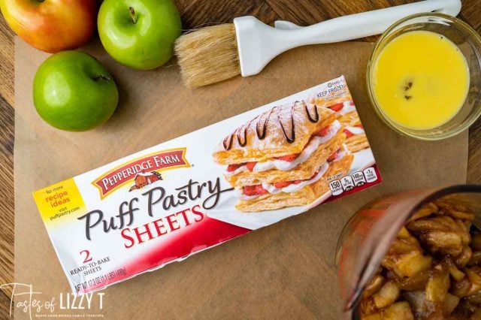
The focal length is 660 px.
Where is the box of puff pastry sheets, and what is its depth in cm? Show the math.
Pixel: (208, 188)
Edge pixels: (55, 245), (361, 128)
Span in the image = √((361 − 55)² + (245 − 128)²) = 328 px
Physical span ≈ 25.6 cm
Distance from the camera = focal length × physical span / span in the image = 660 × 25.6 / 328 = 51.5 cm
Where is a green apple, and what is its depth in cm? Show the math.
Pixel: (74, 92)
Edge pixels: (35, 73), (114, 110)
Span in the image = √((114 − 35)² + (110 − 73)²) = 87 px
Physical span ≈ 6.6 cm
Distance from the camera = focal length × physical span / span in the image = 660 × 6.6 / 87 = 50.1 cm
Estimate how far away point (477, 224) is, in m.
0.47
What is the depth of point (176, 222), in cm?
51.6
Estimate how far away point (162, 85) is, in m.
0.54
